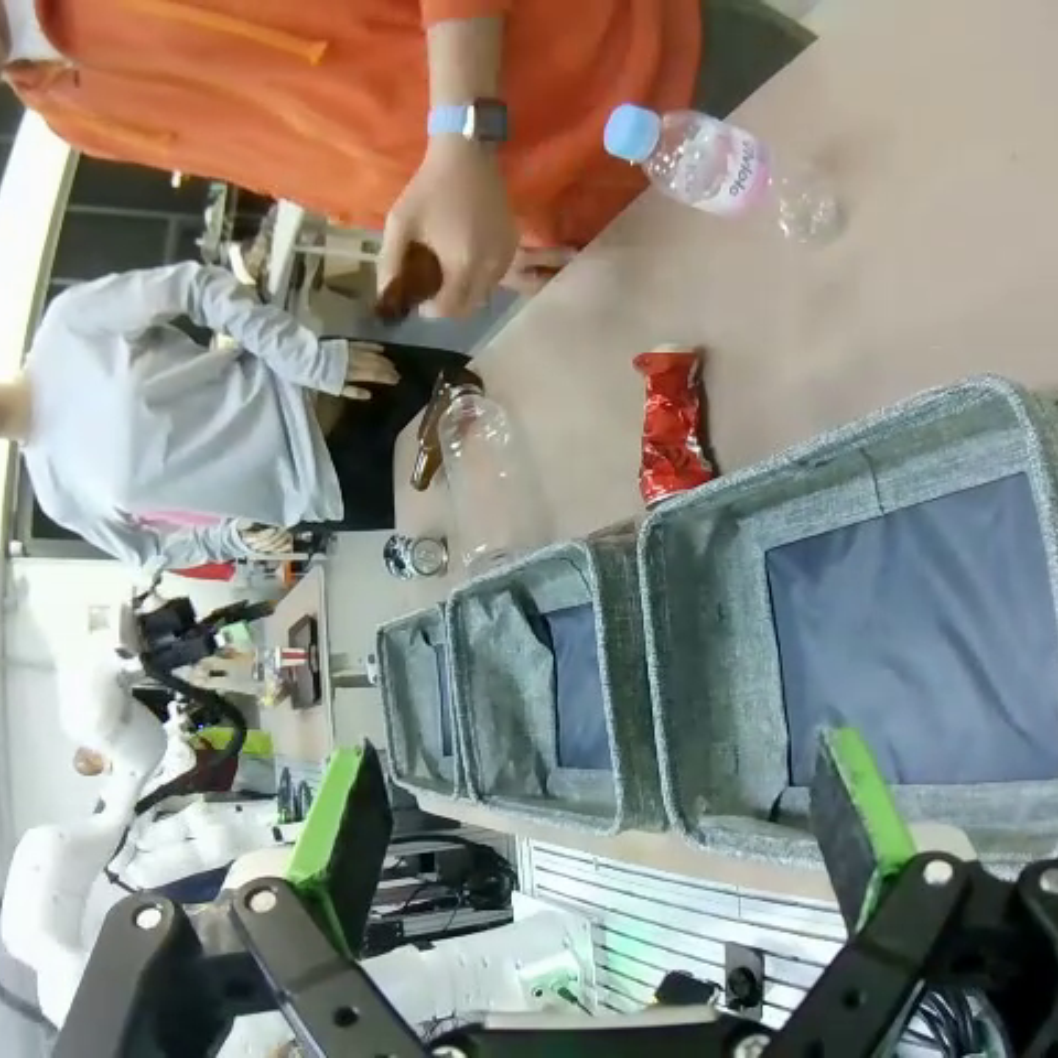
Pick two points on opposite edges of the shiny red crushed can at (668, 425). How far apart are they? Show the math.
True size ≈ 4.6 cm
Edge pixels: (643, 427), (703, 424)
Apparent size = √((703 - 643)² + (427 - 424)²) = 60 px
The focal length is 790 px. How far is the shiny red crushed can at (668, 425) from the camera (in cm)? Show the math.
Distance = focal length × true size / apparent size = 790 × 4.6 / 60 = 60.6 cm
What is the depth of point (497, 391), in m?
0.943
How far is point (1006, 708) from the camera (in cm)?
36.9
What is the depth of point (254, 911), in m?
0.093
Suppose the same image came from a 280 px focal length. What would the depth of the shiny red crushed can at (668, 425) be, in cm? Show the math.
Distance = focal length × true size / apparent size = 280 × 4.6 / 60 = 21.5 cm
